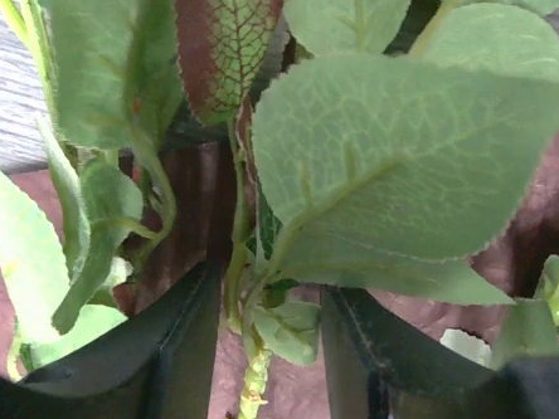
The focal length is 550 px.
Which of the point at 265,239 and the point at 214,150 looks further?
the point at 214,150

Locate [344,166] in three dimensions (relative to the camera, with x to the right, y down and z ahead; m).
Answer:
(0.009, -0.006, 0.079)

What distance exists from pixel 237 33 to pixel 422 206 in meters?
0.041

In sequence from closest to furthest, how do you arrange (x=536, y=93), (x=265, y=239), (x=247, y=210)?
(x=536, y=93) < (x=265, y=239) < (x=247, y=210)

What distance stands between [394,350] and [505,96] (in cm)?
4.2

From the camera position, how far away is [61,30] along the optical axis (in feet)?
0.289

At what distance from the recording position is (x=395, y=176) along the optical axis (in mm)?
76

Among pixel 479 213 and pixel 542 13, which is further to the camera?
pixel 542 13

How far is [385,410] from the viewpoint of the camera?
65 millimetres

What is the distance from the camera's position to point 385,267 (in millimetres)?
98

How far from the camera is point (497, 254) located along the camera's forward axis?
136 mm

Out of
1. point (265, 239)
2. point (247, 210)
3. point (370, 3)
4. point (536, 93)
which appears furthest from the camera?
point (247, 210)

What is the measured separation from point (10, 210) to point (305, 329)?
0.074m

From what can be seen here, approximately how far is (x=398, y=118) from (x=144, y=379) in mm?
48

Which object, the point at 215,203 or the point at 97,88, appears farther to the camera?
the point at 215,203

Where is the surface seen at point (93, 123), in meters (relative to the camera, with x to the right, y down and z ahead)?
(-0.034, -0.016, 0.099)

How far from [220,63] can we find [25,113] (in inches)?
3.21

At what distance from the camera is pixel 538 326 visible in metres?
0.111

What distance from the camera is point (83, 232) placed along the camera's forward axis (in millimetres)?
109

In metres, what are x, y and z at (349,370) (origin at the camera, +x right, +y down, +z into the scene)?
(0.012, 0.028, 0.096)

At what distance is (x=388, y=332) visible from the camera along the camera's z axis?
9.2 centimetres

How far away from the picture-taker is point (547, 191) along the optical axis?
0.128 m
